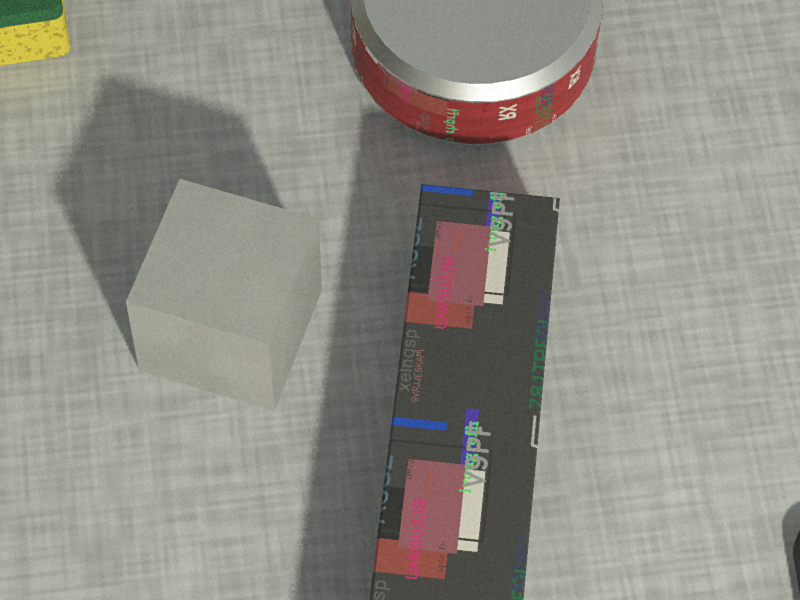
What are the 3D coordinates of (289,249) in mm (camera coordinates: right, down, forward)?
(-34, -16, 723)

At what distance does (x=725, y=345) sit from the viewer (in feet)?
2.496

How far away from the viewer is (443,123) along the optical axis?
0.782 m

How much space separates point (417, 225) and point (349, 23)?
110 mm

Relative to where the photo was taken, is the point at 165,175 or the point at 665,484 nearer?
the point at 665,484

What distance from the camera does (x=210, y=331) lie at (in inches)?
28.04

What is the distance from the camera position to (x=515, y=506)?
695mm

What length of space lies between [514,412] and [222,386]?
98 mm

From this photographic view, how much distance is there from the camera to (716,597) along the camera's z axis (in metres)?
0.719

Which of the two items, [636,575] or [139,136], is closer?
[636,575]

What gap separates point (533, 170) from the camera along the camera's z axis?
0.792 metres

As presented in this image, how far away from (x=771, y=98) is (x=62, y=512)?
28.0 centimetres

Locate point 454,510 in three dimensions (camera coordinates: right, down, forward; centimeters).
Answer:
(1.6, 6.2, 69.4)

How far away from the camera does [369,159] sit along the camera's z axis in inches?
31.22

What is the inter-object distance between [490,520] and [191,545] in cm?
9.8

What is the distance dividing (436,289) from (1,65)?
0.606 feet

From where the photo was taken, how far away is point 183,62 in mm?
811

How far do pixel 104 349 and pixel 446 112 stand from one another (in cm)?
13.7

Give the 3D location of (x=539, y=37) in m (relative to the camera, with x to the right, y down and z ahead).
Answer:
(0.046, -0.087, 0.775)

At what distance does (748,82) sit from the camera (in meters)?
0.810
